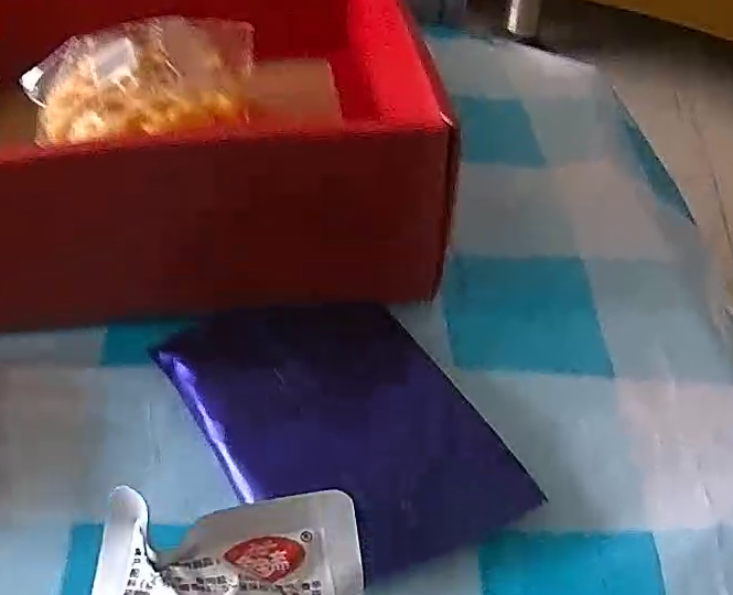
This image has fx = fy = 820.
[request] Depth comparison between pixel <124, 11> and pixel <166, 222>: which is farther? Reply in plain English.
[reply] The more distant is pixel <124, 11>.
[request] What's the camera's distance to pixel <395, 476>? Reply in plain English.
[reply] Roughly 8.5 inches.
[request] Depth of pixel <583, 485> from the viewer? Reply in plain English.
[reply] Estimated at 9.3 inches.
